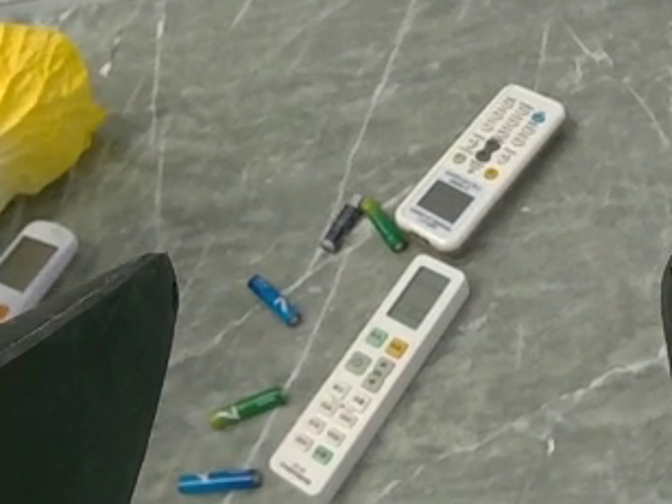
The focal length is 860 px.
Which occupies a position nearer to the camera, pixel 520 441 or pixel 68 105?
pixel 520 441

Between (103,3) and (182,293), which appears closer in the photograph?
(182,293)

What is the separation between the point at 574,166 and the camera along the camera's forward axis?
544mm

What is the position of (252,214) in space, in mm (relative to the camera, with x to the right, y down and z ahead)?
(-55, -26, 595)

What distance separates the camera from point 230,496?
0.49 metres

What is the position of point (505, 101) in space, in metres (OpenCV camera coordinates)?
(0.113, -0.101, 0.560)

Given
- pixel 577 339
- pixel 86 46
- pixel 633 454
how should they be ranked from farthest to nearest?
pixel 86 46 → pixel 577 339 → pixel 633 454

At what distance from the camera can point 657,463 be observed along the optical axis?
1.421 ft

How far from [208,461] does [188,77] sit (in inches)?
12.50

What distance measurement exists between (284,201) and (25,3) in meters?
0.38

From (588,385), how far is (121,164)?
0.38 metres

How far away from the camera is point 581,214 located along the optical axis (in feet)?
1.72

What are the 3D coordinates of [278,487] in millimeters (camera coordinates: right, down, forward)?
(-30, 127, 486)

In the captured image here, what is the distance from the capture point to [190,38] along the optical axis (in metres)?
0.72

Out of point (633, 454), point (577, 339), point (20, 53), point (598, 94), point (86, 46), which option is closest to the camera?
point (633, 454)

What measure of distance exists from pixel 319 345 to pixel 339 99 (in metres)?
0.20

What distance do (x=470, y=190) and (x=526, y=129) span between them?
5.9 cm

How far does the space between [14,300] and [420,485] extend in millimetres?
291

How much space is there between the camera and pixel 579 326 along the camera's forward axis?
0.48m

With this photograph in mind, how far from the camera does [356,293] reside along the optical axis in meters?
0.54

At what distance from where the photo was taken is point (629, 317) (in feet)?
1.57

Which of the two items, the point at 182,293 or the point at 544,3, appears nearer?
the point at 182,293

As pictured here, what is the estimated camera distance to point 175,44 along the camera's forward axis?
71.6 cm
